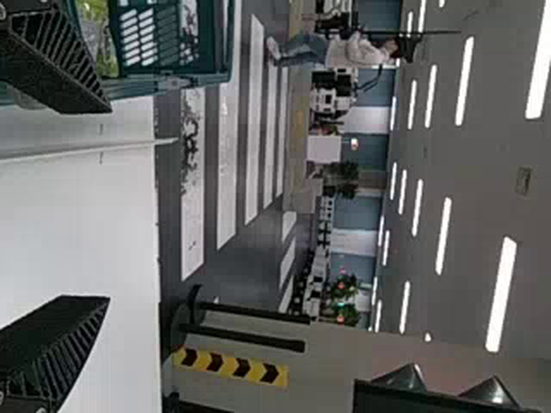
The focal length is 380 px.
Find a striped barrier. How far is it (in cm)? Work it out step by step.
Pixel: (235, 367)
Endpoints: (172, 356), (287, 377)
Size in the image = √((287 - 172)² + (377 - 356)²) = 117 px
True size ≈ 80.5 cm
Depth = focal length × true size / size in the image = 380 × 80.5 / 117 = 261.5 cm
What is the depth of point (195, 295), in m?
2.87
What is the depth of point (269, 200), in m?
5.46
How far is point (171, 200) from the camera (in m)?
2.38
